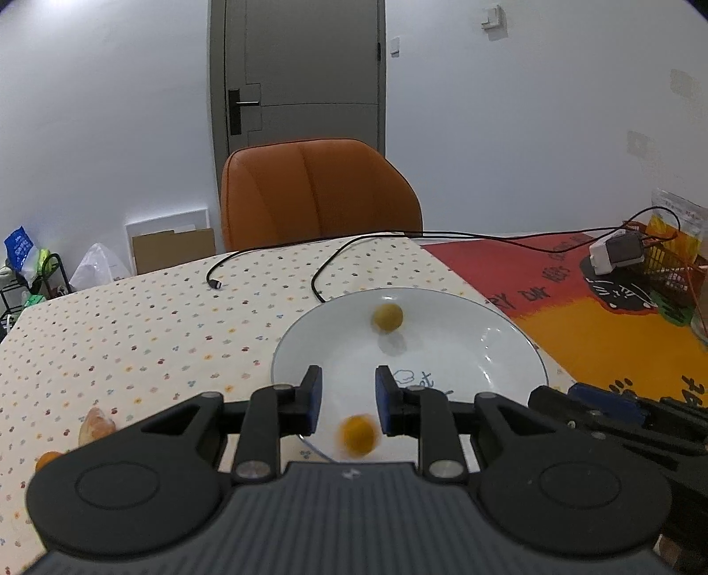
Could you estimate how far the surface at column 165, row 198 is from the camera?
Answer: Approximately 137.5 cm.
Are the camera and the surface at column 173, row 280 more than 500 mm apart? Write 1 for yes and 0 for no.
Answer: 0
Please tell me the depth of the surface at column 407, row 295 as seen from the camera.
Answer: Approximately 31.3 cm.
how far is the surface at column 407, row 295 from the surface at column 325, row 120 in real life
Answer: Approximately 145.6 cm.
